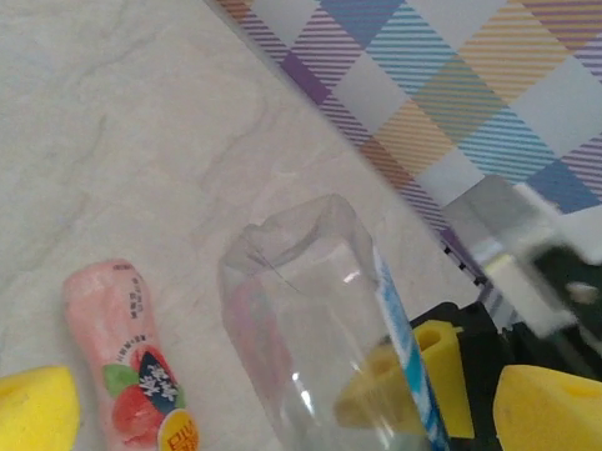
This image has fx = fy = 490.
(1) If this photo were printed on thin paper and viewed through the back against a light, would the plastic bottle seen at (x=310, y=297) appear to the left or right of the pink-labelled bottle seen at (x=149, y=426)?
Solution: left
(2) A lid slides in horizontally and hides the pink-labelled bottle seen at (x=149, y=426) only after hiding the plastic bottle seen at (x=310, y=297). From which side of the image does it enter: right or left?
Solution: right
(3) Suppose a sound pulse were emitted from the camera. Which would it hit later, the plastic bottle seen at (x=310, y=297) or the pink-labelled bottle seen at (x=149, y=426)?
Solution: the pink-labelled bottle
